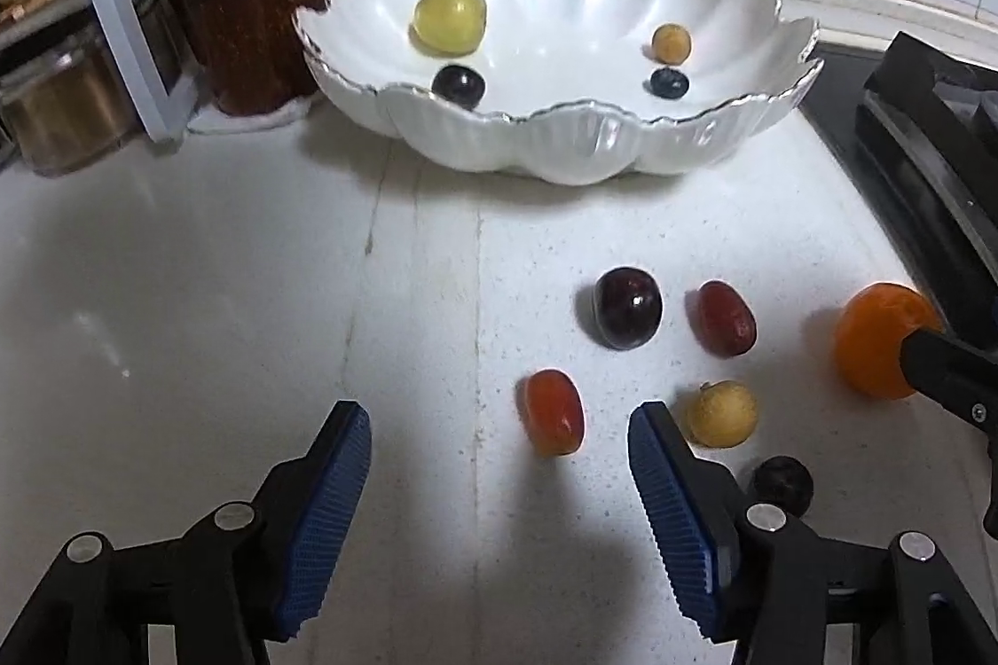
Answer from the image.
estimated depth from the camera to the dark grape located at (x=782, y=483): 0.14 m
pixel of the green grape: (x=450, y=18)
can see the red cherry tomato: Y
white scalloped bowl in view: Y
